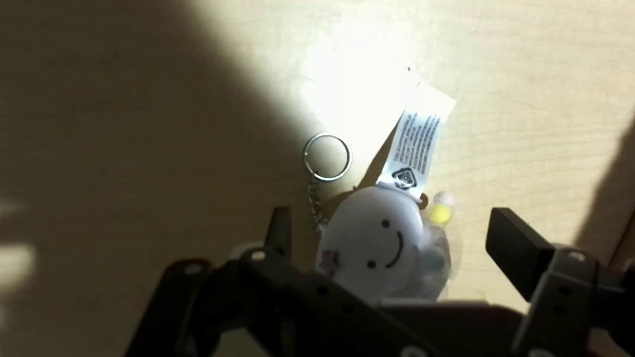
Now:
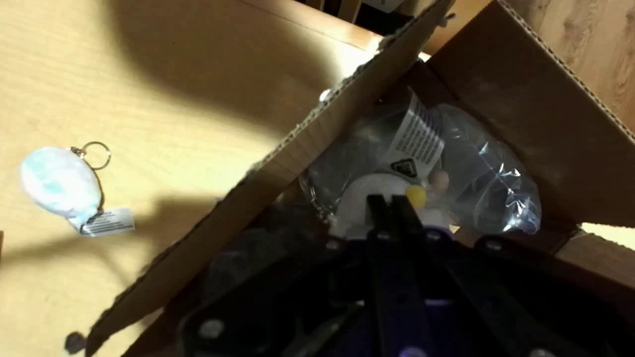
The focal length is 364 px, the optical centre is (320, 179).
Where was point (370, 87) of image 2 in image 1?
out of view
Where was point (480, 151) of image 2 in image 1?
out of view
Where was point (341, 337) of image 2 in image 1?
on the gripper
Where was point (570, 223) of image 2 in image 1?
out of view
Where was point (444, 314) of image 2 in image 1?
on the gripper
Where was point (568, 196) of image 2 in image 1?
out of view
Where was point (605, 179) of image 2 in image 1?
out of view
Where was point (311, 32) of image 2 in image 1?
out of view
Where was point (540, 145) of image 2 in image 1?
out of view
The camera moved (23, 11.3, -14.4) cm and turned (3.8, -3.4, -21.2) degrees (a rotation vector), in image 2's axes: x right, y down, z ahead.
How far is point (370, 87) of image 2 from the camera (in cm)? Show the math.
Same point in image 1: out of view, so can't triangulate
Depth by eye ≈ 18.3 cm
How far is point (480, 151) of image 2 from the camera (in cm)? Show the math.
Same point in image 1: out of view, so can't triangulate
Depth by eye ≈ 22.8 cm
